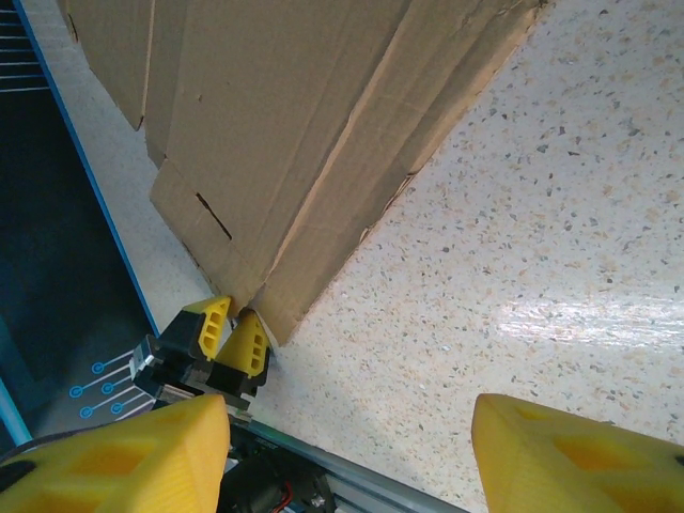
Depth order question: does the point at (337,481) come after the point at (408,148) going away from the camera? Answer: yes
What margin of depth does the point at (375,428) have over the point at (527,81) (mm)? Just the number. Answer: 162
Estimate how far the point at (337,481) lies from the point at (527,81) in the physical scene. (Unit: mm) Just the number. Answer: 379
How much distance separates the camera from the point at (576,438) (mm)? Just the number. Answer: 71
Checking: how far is the point at (646,438) from my camera right now (mm)? Just the number. Answer: 68
I'd like the distance from the camera to the point at (242,358). (Unit: mm) Just the number. Answer: 371
For the log: distance between the point at (646,438) and the point at (576,438) (mm)? Just the number. Answer: 11
